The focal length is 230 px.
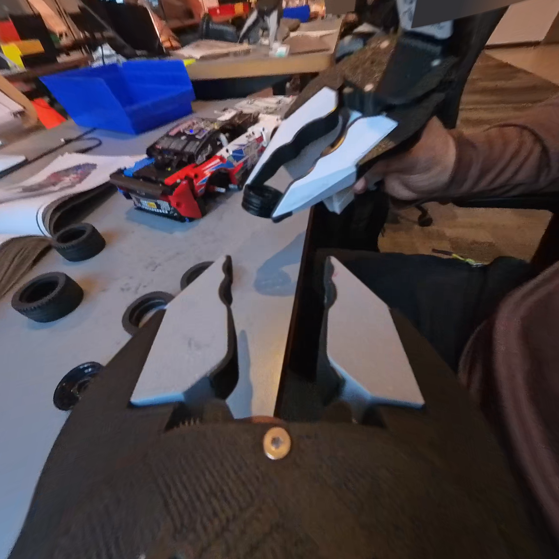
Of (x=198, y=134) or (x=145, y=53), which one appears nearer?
(x=198, y=134)

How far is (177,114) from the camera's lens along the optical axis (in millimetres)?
599

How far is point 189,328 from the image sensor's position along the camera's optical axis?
0.271 feet

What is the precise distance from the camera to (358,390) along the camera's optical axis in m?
0.06

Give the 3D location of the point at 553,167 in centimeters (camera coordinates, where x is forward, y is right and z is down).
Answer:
(23.6, 27.5, -11.3)

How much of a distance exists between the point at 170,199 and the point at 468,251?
1347mm

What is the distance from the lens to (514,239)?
1158 mm

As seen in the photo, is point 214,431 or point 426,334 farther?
point 426,334

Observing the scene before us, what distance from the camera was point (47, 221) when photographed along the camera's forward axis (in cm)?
27.4

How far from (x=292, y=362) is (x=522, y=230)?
1612 mm

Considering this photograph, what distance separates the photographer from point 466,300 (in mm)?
267

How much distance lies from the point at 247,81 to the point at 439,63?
69.3 centimetres

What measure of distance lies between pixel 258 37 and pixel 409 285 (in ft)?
3.21

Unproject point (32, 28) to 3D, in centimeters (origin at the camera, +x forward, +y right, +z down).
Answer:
(285.5, -301.1, -305.7)

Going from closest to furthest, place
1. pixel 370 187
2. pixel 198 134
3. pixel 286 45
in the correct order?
pixel 370 187 < pixel 198 134 < pixel 286 45

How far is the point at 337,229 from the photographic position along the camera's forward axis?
3.152 feet

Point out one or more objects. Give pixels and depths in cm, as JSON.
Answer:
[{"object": "blue bin", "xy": [127, 90], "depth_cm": 71.3}]

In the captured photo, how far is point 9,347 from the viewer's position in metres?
0.19
